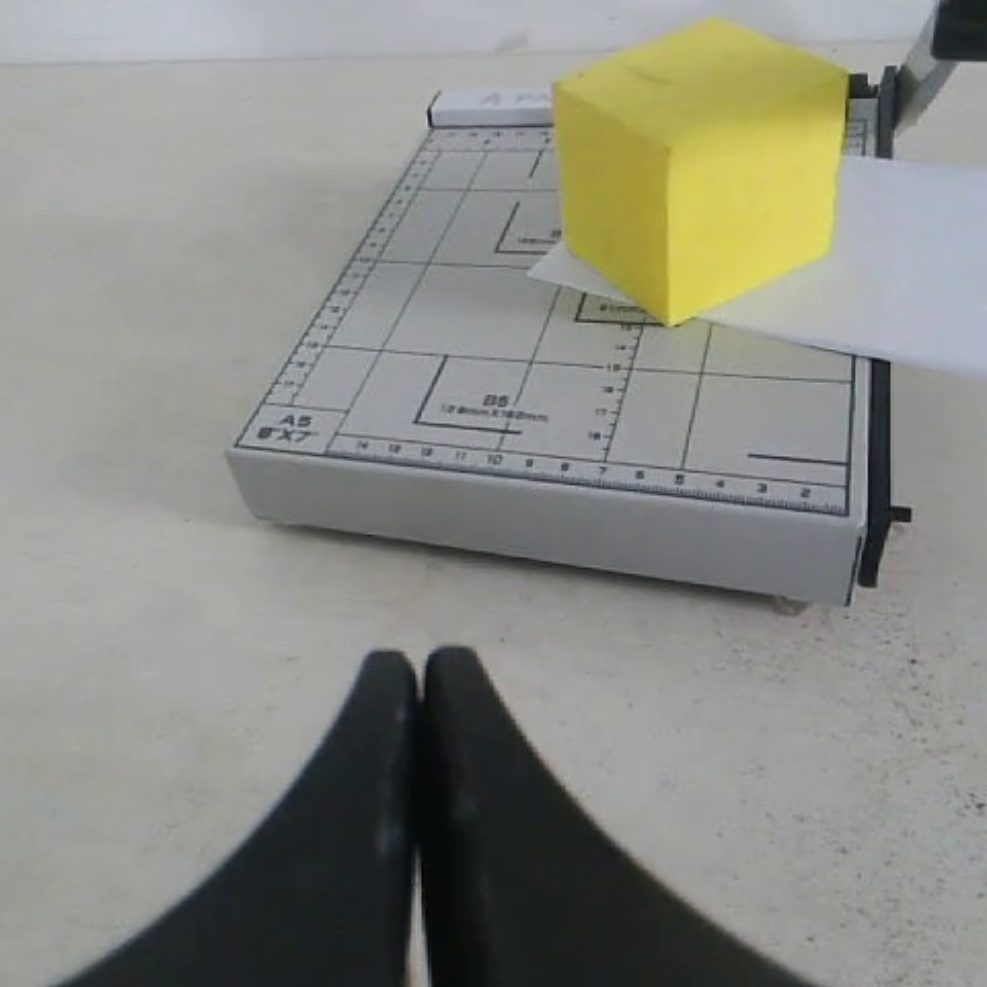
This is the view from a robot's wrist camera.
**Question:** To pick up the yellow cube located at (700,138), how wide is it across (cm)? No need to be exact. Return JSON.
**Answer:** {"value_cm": 9}

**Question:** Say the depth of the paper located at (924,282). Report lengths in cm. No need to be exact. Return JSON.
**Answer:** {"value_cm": 30}

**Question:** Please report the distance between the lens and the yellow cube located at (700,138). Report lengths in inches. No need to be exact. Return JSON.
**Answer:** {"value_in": 11}

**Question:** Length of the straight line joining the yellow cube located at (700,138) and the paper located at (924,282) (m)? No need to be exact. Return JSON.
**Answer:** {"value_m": 0.09}

